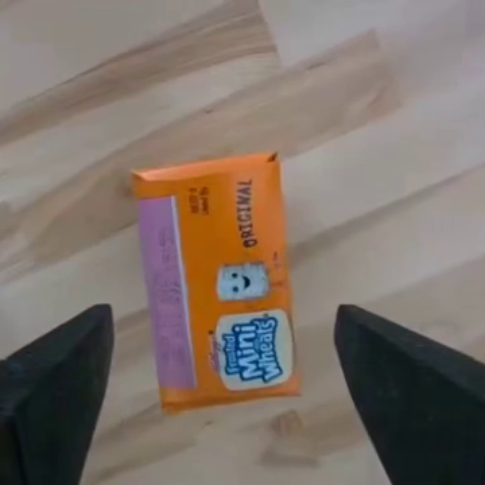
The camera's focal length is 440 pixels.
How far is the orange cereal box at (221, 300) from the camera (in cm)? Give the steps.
Real size: about 6.9 cm
Edge pixels: (205, 160), (233, 401)
Size in the image = sqrt((233 - 205)^2 + (401 - 160)^2) = 243 px
Distance = focal length * real size / size in the image = 440 * 6.9 / 243 = 12.5 cm
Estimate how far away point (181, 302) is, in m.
0.122
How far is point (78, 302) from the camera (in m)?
0.255
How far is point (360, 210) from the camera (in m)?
0.238
